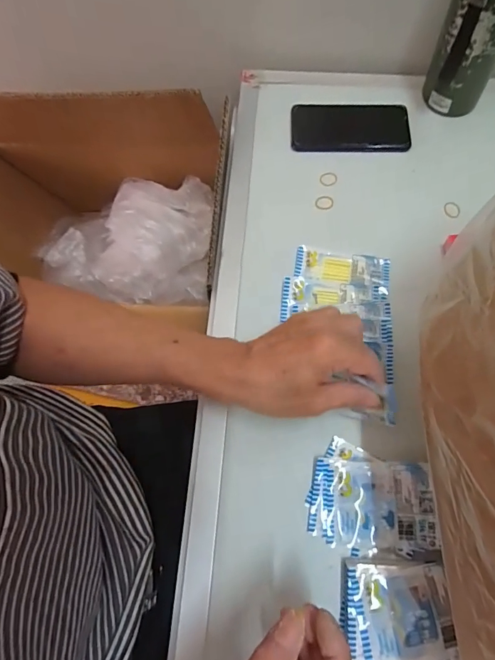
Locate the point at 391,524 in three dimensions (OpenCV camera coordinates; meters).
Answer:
(0.132, 0.175, 0.339)

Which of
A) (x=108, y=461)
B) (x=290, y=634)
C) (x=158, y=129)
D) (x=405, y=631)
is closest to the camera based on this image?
(x=290, y=634)

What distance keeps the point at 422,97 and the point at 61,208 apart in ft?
2.357

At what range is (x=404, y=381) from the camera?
0.425 m

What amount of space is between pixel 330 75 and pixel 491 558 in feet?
1.940

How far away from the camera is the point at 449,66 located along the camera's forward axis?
44.7 centimetres

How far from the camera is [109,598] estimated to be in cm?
33.0

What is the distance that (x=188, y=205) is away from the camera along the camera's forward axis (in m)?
0.677

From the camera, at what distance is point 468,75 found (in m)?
0.449

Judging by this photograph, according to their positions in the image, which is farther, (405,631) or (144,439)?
(144,439)

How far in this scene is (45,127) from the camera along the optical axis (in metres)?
0.628

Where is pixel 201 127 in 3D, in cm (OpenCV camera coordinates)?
(-5.9, -29.3, 60.1)

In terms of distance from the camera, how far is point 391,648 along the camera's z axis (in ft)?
0.960

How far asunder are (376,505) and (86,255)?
2.074 ft

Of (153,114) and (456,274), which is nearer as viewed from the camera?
(456,274)

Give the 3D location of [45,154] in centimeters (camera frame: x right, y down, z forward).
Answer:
(-32.0, -28.8, 71.9)

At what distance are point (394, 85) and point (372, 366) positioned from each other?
0.432 meters

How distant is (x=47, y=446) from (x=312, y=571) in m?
0.239

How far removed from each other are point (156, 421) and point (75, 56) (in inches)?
22.61

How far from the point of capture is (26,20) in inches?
22.59

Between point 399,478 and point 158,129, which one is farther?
point 158,129

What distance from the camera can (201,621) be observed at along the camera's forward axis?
1.146ft

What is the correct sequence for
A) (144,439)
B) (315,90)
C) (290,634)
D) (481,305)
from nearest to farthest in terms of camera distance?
(481,305), (290,634), (315,90), (144,439)
